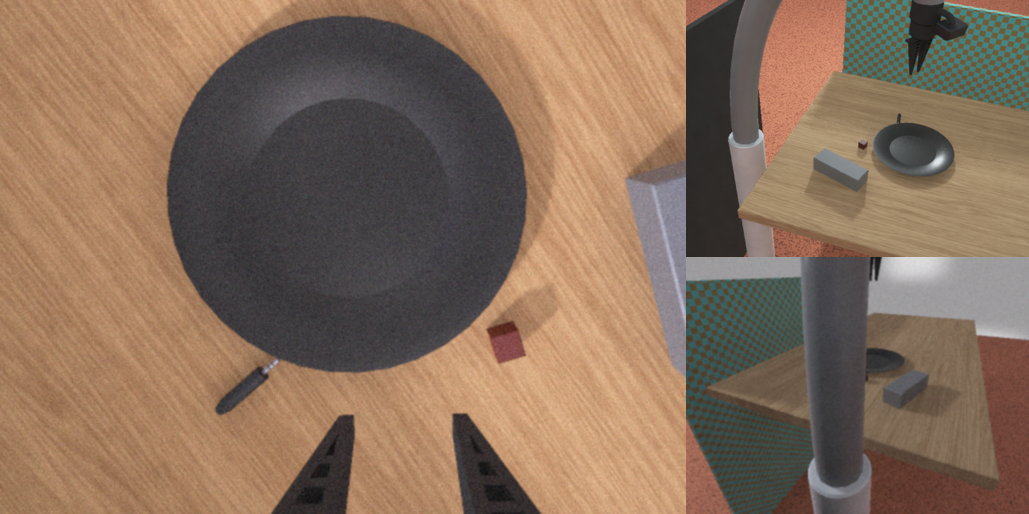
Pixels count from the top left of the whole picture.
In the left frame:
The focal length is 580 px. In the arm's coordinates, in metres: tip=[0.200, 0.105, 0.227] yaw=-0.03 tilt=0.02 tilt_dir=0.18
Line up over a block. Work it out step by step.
Block: pixel (506, 342)
Going straight down, the gripper lands at: (395, 231)
Error right in the image ≈ 0.068 m
Error up in the image ≈ -0.070 m
Image right, in the arm's axes = (cos(yaw), sin(yaw)) = (cos(-0.03), sin(-0.03)) = (1.000, -0.030)
Image up, in the arm's axes = (-sin(yaw), cos(yaw)) = (0.030, 1.000)
Move = error right × image right + error up × image up = 0.068 × (1.000, -0.030) + (-0.070) × (0.030, 1.000) = (0.066, -0.072) m
Target = tip + move = (0.200, 0.105) + (0.066, -0.072) = (0.266, 0.033) m
Distance to move = √(0.066² + (-0.072)²) = 0.098 m
Lined up already (within 0.02 m)? 0.098 ≥ 0.02, so no
